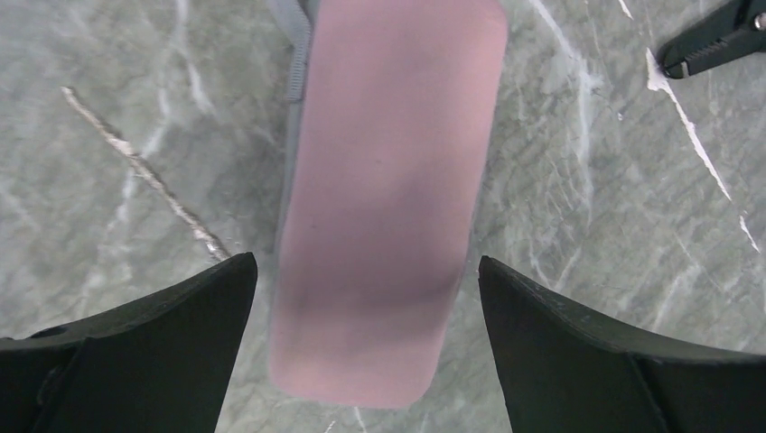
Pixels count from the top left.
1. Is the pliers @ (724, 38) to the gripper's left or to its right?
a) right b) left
a
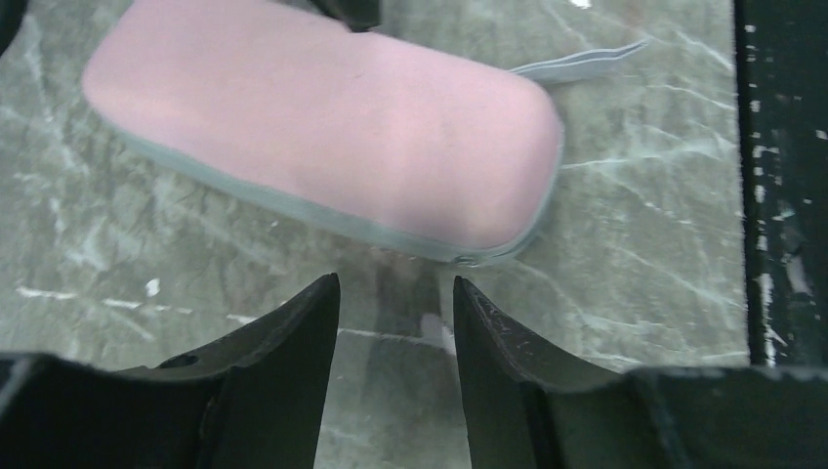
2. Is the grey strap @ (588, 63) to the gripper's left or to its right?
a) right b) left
a
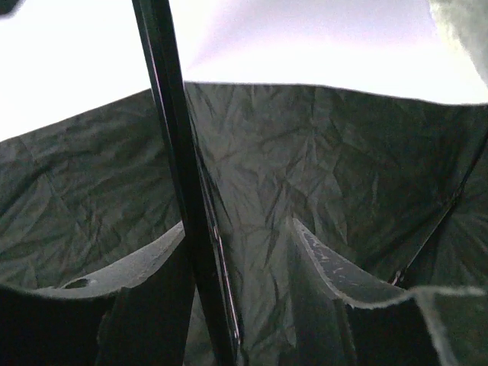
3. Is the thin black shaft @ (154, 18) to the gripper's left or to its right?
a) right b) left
b
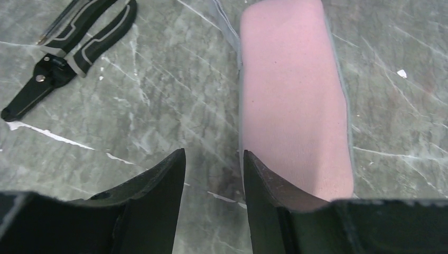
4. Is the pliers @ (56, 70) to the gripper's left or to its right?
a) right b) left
b
